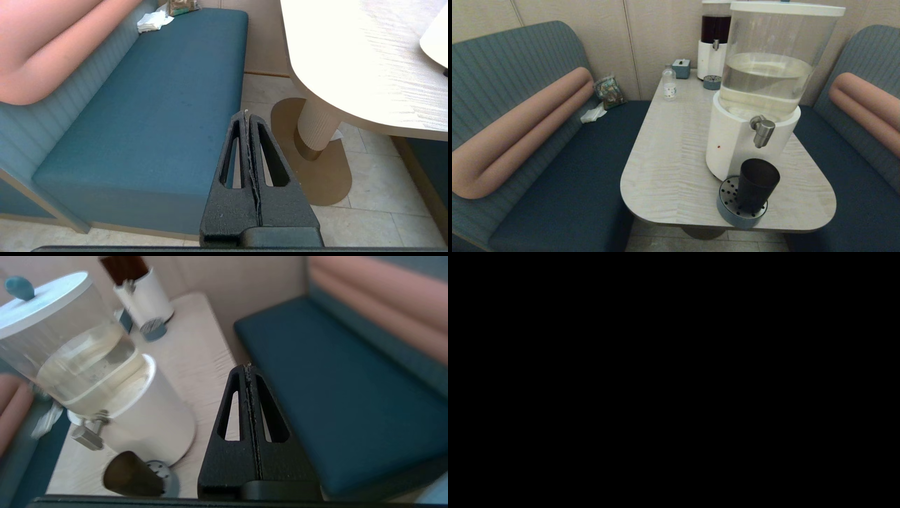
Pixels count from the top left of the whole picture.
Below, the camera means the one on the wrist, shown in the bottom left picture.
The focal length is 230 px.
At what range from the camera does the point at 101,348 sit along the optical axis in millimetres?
370

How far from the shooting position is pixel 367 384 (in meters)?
0.906

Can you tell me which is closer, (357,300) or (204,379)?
(204,379)

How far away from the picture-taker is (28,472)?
3.838ft

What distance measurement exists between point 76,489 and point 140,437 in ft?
1.067

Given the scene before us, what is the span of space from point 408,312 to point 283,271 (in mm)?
797

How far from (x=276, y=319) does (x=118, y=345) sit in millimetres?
1166

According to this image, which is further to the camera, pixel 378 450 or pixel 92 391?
pixel 378 450

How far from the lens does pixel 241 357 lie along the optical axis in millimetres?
1769

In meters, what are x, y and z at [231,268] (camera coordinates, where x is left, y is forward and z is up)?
(-0.037, 1.308, 0.665)

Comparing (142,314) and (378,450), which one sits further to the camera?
(142,314)

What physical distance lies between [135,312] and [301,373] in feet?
2.697

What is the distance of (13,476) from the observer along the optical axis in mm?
1127

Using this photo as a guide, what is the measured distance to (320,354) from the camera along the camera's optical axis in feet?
3.582

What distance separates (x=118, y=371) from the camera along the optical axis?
401mm

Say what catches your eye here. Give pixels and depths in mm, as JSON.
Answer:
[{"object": "tap", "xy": [87, 434], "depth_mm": 379}, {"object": "cup", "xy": [131, 475], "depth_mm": 413}]

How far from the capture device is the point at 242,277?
4.458ft

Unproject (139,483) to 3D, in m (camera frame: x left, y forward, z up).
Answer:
(0.162, 0.424, -0.190)
